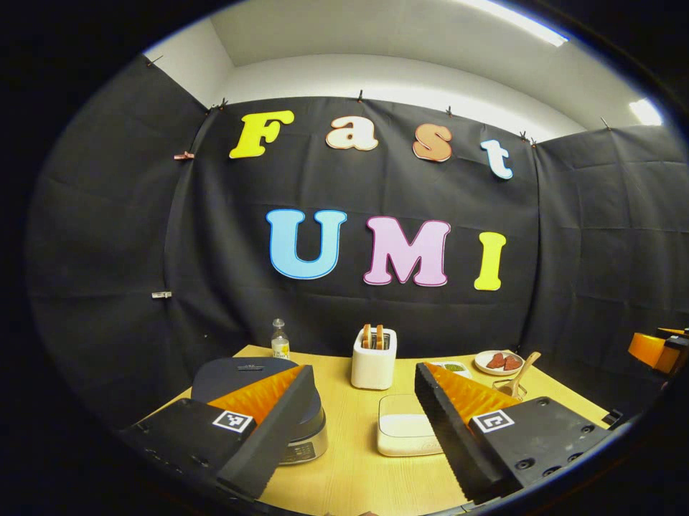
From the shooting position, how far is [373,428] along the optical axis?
1.317 feet

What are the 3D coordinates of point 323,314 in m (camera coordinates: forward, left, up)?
(0.907, 0.089, -0.263)

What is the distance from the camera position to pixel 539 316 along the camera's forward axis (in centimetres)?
81.5

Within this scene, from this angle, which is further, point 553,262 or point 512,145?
point 512,145

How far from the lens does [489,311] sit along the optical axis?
35.27 inches

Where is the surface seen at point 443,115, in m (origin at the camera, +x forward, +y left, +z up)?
(0.918, -0.509, 0.884)

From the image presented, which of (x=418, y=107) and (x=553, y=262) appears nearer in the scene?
(x=553, y=262)

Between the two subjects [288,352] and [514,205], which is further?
[514,205]

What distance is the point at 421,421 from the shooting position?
39.4 cm

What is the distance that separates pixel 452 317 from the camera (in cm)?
89.9

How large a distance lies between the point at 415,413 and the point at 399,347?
1.541 feet

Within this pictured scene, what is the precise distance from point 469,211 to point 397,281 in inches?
19.55

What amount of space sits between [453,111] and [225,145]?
124.7 cm

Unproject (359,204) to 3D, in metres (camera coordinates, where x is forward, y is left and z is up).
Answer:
(0.930, -0.059, 0.253)

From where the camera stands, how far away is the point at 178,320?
32.20 inches

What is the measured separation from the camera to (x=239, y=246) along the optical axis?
91.5 cm

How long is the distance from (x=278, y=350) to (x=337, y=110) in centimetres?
125.7

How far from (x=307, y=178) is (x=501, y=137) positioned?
111.5cm

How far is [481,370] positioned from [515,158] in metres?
1.237

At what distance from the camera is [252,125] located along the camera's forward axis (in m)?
0.937

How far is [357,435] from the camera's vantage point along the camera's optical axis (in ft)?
1.235
